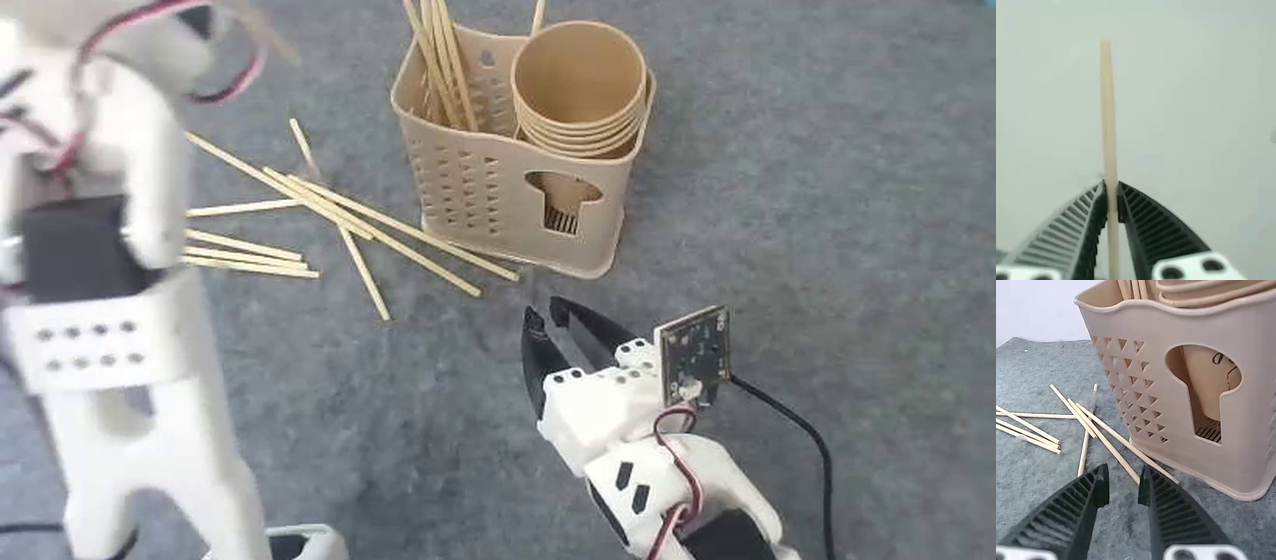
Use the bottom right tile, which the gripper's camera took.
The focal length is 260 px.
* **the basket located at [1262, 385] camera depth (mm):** 147
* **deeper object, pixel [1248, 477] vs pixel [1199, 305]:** pixel [1248, 477]
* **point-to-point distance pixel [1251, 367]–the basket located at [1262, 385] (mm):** 14
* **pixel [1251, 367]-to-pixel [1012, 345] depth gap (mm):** 540
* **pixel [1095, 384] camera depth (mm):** 406
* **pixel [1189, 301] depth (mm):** 142
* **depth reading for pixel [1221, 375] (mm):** 172
